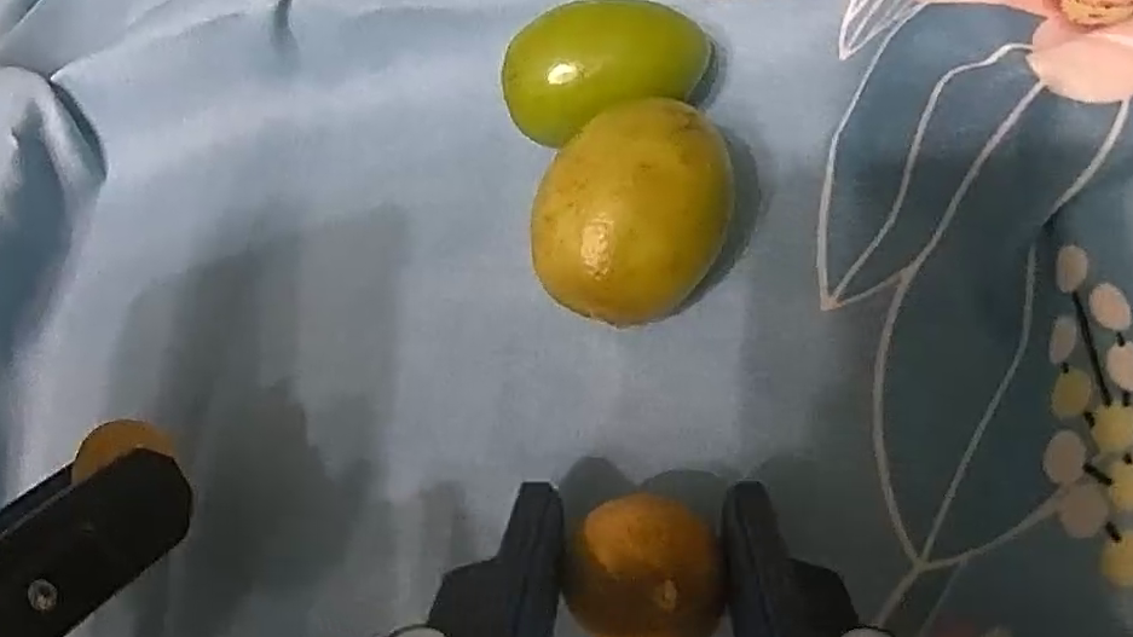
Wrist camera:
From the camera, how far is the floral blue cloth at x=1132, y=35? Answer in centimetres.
It's about 11 cm away.
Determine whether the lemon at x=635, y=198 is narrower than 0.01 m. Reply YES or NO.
NO
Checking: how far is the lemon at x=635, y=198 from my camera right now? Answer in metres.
Somewhere near 0.12 m.
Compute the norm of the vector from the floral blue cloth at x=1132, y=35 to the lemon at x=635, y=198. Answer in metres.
About 0.10 m.
